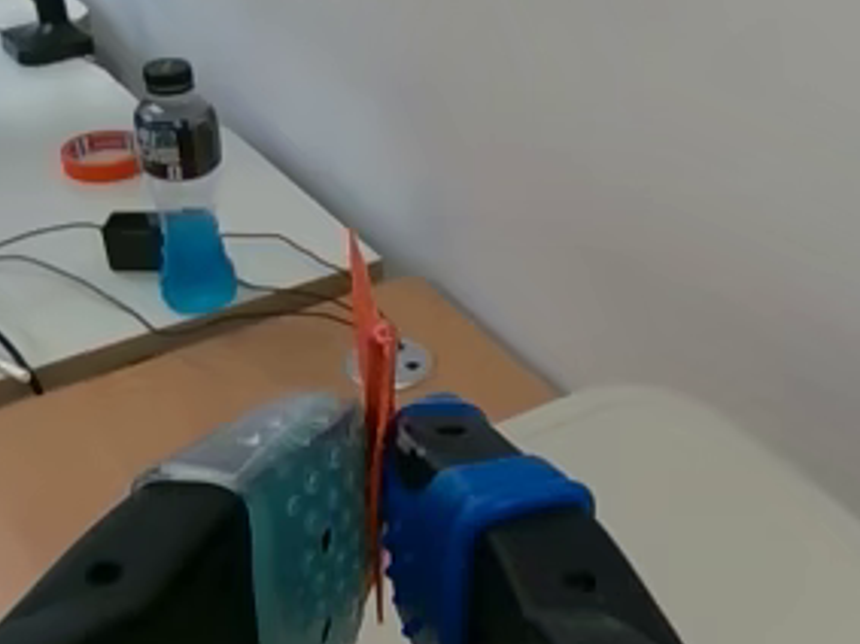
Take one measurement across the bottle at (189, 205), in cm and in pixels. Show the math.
Real size ≈ 22.8 cm
Opposite edges: (164, 58), (207, 310)
Size in the image = √((207 - 164)² + (310 - 58)²) = 256 px
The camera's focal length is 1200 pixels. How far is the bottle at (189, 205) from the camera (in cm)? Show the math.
Depth = focal length · real size / size in the image = 1200 · 22.8 / 256 = 106.9 cm
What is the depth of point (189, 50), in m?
1.439
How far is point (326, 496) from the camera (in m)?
0.120
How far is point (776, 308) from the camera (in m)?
0.766
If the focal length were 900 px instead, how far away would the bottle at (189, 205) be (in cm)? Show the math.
Depth = focal length · real size / size in the image = 900 · 22.8 / 256 = 80.2 cm
